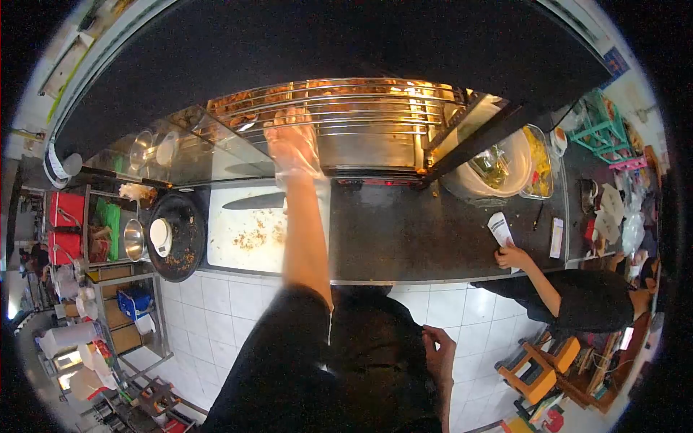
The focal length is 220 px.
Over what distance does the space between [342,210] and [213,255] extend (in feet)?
1.575

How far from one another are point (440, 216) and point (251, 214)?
60.9cm

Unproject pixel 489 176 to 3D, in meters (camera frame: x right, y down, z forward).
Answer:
(0.439, -0.137, 0.525)

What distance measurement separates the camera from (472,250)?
630 mm

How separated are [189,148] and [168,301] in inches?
68.16

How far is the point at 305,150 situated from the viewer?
40.0 cm

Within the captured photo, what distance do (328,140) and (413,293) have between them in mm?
1166

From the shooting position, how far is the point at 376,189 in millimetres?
653

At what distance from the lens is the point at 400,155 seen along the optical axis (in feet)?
1.786

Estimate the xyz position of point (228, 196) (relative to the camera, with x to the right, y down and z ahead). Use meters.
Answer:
(-0.378, -0.096, 0.697)

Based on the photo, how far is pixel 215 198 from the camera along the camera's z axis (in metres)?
0.702

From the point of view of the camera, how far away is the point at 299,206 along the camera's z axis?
0.378m

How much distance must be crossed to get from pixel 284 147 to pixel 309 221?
15.2cm

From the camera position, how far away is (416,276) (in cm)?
65.2

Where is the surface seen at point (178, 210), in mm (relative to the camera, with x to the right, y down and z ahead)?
(-623, -52, 702)

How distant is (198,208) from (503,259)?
3.581ft

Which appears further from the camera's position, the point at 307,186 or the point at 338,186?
the point at 338,186

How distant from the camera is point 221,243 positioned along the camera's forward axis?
696mm

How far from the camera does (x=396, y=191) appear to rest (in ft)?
2.156
